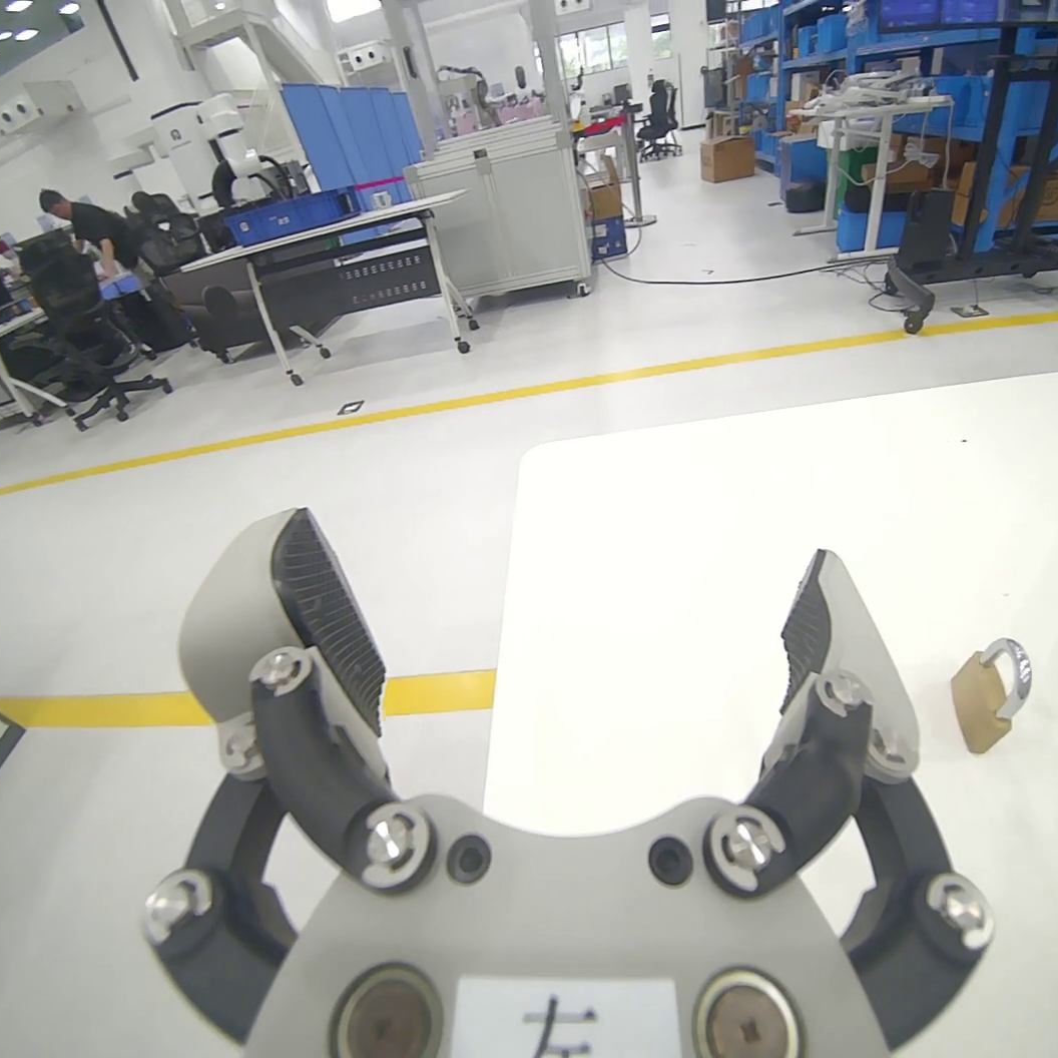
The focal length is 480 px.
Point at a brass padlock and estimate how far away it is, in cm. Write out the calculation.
Pixel: (983, 710)
Opposite edges: (964, 666), (1013, 716)
Apparent span = sqrt((1013 - 964)^2 + (716 - 666)^2) = 70 px
Real span: about 3.4 cm
Depth = focal length * real span / apparent span = 480 * 3.4 / 70 = 23.3 cm
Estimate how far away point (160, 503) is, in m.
2.16
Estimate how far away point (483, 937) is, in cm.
5.3
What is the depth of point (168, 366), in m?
3.77
